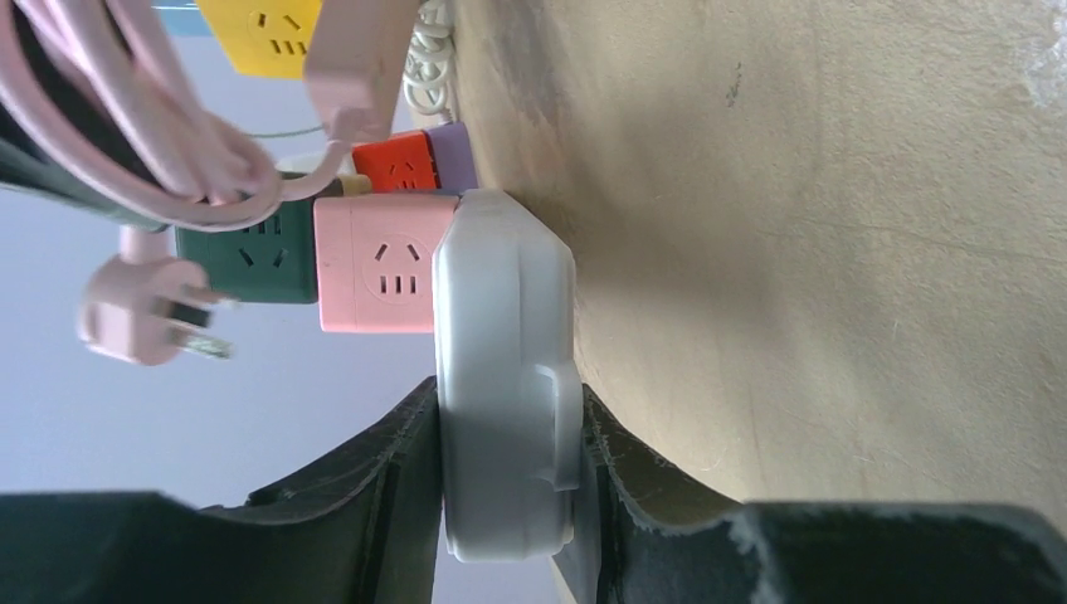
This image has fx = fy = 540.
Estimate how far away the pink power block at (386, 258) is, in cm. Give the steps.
True size ≈ 5.9 cm
Endpoints: (386, 194), (386, 332)
Apparent size = 332 − 194 = 138 px
Distance from the camera = focal length × true size ÷ apparent size = 540 × 5.9 ÷ 138 = 23.1 cm
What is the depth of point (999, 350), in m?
0.105
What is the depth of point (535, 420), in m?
0.116
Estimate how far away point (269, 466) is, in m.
0.608
